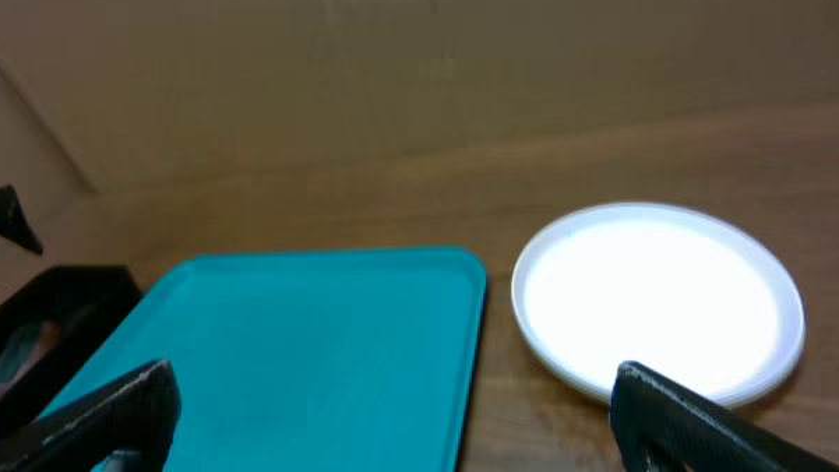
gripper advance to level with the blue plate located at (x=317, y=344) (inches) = 10
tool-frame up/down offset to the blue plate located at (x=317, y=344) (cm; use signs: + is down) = 21
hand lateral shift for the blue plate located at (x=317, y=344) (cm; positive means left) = 7
